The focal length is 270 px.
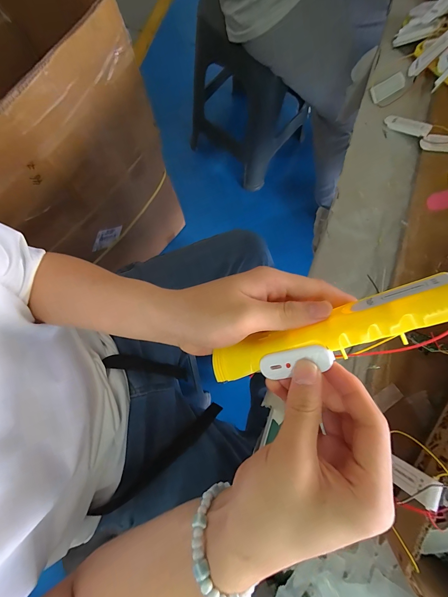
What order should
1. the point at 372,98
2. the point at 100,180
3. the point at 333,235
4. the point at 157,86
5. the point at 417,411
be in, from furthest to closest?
the point at 157,86 → the point at 100,180 → the point at 372,98 → the point at 333,235 → the point at 417,411

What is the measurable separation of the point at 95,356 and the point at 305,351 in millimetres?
316

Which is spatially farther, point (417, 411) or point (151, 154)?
point (151, 154)

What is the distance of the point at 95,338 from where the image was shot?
0.402m

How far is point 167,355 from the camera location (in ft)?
1.565

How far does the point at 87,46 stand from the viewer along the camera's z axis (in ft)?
1.258

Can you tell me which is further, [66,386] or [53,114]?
[53,114]

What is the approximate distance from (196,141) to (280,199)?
20.50 inches

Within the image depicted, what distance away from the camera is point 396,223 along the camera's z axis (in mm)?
342

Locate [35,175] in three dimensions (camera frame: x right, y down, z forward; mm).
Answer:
(-306, -199, 436)

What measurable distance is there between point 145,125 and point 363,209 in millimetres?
488

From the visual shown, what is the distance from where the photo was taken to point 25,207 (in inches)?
18.45

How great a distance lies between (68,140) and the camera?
17.60 inches

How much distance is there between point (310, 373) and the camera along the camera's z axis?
0.171 metres

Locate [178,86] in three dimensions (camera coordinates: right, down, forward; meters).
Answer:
(-0.215, -0.997, 1.266)

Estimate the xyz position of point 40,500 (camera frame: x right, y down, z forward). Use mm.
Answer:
(-163, 179, 238)

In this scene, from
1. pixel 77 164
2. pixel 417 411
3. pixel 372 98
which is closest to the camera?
pixel 417 411

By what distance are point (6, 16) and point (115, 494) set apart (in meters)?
1.072

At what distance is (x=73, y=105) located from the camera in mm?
418

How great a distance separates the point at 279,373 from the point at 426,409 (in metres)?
0.217

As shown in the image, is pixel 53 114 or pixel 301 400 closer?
pixel 301 400

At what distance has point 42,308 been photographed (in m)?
0.297

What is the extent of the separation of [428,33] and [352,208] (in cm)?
26.7
